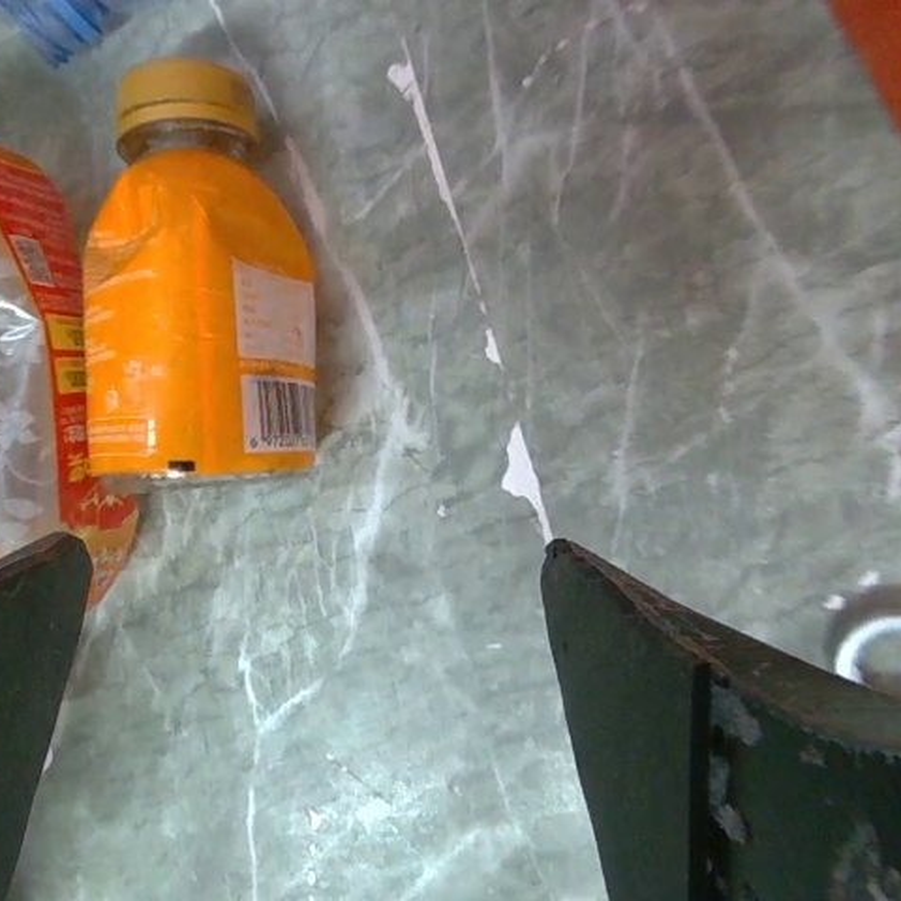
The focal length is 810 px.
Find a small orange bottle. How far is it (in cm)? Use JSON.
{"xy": [199, 267], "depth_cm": 20.4}
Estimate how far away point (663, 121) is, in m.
0.219
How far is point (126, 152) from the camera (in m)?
0.229
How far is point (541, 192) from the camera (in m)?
0.230
